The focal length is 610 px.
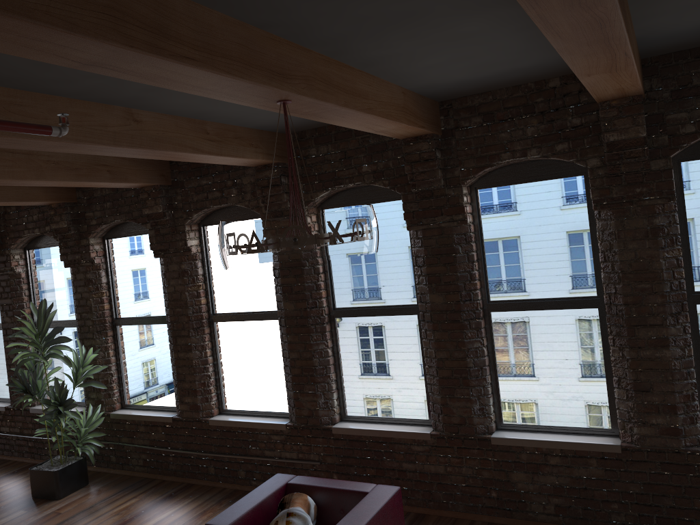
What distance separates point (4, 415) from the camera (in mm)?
7863

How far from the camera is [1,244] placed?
7.62m

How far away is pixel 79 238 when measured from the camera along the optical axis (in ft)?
22.7

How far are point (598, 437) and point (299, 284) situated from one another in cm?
278

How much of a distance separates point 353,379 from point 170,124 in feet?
9.22

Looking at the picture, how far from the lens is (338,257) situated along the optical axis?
274 cm

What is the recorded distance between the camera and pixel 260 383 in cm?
610

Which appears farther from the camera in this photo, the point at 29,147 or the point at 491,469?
the point at 491,469

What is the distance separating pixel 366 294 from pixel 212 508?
8.16ft

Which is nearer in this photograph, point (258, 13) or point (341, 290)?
point (258, 13)

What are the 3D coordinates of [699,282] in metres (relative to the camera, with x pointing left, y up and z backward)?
(-2.46, -0.34, -4.26)

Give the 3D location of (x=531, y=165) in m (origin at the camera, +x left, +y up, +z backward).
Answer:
(-1.42, 0.54, -4.72)

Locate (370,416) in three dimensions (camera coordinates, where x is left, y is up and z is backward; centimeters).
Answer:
(-18, -166, -553)

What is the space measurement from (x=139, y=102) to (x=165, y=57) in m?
1.77

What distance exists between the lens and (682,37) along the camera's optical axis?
3718 millimetres

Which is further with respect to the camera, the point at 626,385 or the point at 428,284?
the point at 428,284

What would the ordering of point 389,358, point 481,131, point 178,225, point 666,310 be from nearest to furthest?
point 666,310, point 481,131, point 389,358, point 178,225

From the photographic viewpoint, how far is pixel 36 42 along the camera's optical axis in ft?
6.22

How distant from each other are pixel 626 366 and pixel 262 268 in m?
3.38

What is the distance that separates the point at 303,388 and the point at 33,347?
296cm

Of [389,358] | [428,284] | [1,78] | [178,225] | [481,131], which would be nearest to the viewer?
[1,78]

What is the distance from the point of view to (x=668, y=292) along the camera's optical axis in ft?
13.8

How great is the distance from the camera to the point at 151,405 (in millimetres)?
6834
